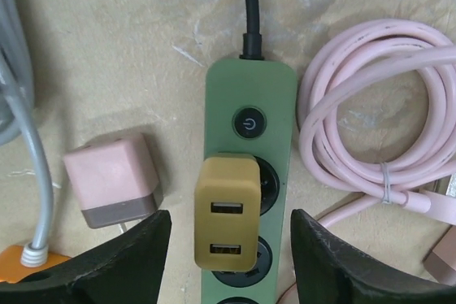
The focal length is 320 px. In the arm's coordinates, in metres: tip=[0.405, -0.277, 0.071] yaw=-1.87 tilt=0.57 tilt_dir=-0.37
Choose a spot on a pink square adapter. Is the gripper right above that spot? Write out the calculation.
Pink square adapter: pixel (112, 175)
Going straight down, the gripper lands at: (230, 215)
Error right in the image ≈ -0.062 m
Error up in the image ≈ 0.011 m
Image right, in the arm's axes = (cos(yaw), sin(yaw)) = (cos(-1.87), sin(-1.87)) = (-0.295, -0.956)
Image up, in the arm's axes = (-sin(yaw), cos(yaw)) = (0.956, -0.295)
Move = error right × image right + error up × image up = -0.062 × (-0.295, -0.956) + 0.011 × (0.956, -0.295) = (0.029, 0.056) m
Goal = tip + move = (0.405, -0.277) + (0.029, 0.056) = (0.434, -0.221) m
Length of the move = √(0.029² + 0.056²) = 0.063 m
Lined up (within 0.02 m)? 0.063 ≥ 0.02, so no
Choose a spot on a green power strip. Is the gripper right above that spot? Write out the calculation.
Green power strip: pixel (249, 94)
Going straight down, the gripper lands at: (230, 215)
Error right in the image ≈ 0.009 m
Error up in the image ≈ 0.054 m
Image right, in the arm's axes = (cos(yaw), sin(yaw)) = (cos(-1.87), sin(-1.87)) = (-0.295, -0.956)
Image up, in the arm's axes = (-sin(yaw), cos(yaw)) = (0.956, -0.295)
Move = error right × image right + error up × image up = 0.009 × (-0.295, -0.956) + 0.054 × (0.956, -0.295) = (0.049, -0.025) m
Goal = tip + move = (0.405, -0.277) + (0.049, -0.025) = (0.454, -0.302) m
Length of the move = √(0.049² + (-0.025)²) = 0.055 m
Lined up (within 0.02 m)? 0.055 ≥ 0.02, so no
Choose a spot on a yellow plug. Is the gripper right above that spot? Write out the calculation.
Yellow plug: pixel (228, 184)
Going straight down, the gripper lands at: (230, 215)
Error right in the image ≈ -0.001 m
Error up in the image ≈ 0.023 m
Image right, in the arm's axes = (cos(yaw), sin(yaw)) = (cos(-1.87), sin(-1.87)) = (-0.295, -0.956)
Image up, in the arm's axes = (-sin(yaw), cos(yaw)) = (0.956, -0.295)
Move = error right × image right + error up × image up = -0.001 × (-0.295, -0.956) + 0.023 × (0.956, -0.295) = (0.022, -0.006) m
Goal = tip + move = (0.405, -0.277) + (0.022, -0.006) = (0.427, -0.283) m
Length of the move = √(0.022² + (-0.006)²) = 0.023 m
Lined up (within 0.02 m)? 0.023 ≥ 0.02, so no
